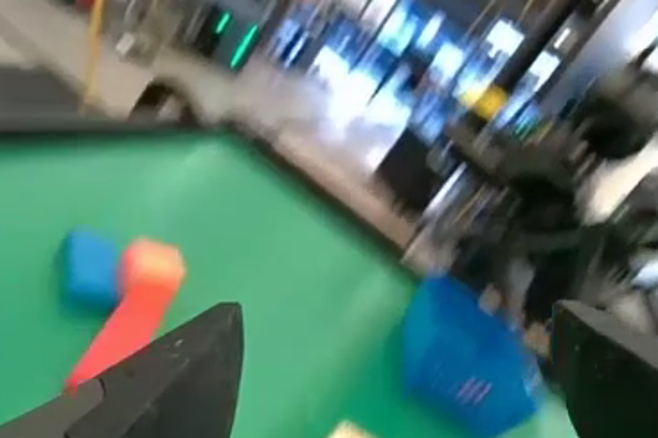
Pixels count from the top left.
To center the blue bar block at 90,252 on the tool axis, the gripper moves 17 cm left and 8 cm down.
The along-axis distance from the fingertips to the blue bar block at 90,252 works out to 24 cm.
